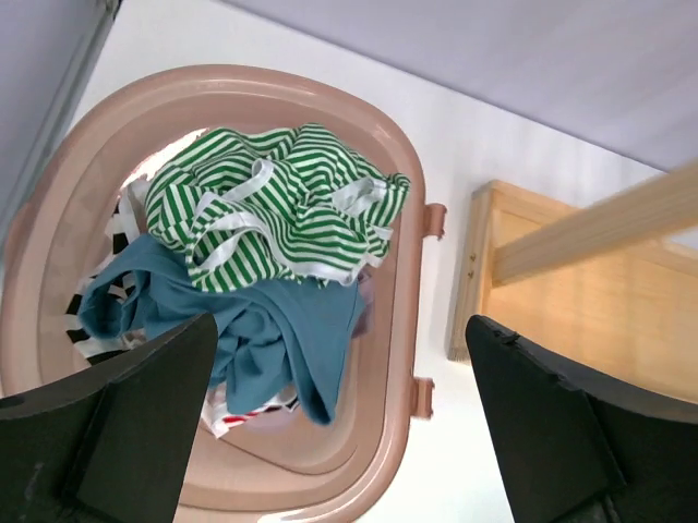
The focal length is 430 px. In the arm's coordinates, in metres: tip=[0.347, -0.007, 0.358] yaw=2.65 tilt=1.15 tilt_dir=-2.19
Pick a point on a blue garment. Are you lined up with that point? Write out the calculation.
Blue garment: pixel (285, 331)
Where the gripper would land, going straight down: (273, 353)
Gap right in the image: about 0.008 m
Gap up in the image: about 0.018 m
Image right, in the arm's axes = (cos(yaw), sin(yaw)) = (cos(2.65), sin(2.65)) = (-0.882, 0.472)
Image up, in the arm's axes = (-sin(yaw), cos(yaw)) = (-0.472, -0.882)
Move = gap right * image right + gap up * image up = 0.008 * (-0.882, 0.472) + 0.018 * (-0.472, -0.882) = (-0.016, -0.012) m
Goal = tip + move = (0.347, -0.007) + (-0.016, -0.012) = (0.331, -0.019) m
Length of the move = sqrt((-0.016)^2 + (-0.012)^2) = 0.02000 m
Lined up (within 0.02 m)? 0.02000 >= 0.02, so no
